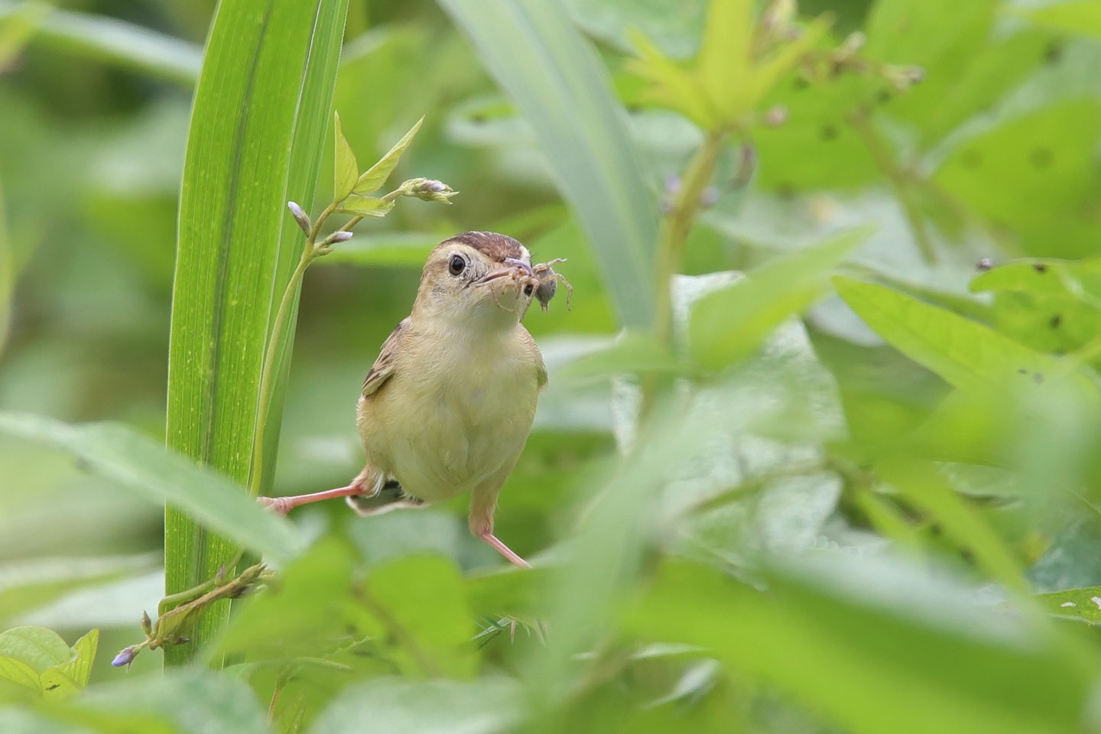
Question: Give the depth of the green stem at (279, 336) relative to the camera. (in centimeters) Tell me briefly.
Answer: The green stem at (279, 336) sits about 32.4 centimetres away.

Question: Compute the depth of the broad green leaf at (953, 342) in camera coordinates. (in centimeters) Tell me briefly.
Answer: I'd estimate 30.9 centimetres.

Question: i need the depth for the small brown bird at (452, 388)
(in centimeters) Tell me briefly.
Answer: Somewhere near 40.9 centimetres.

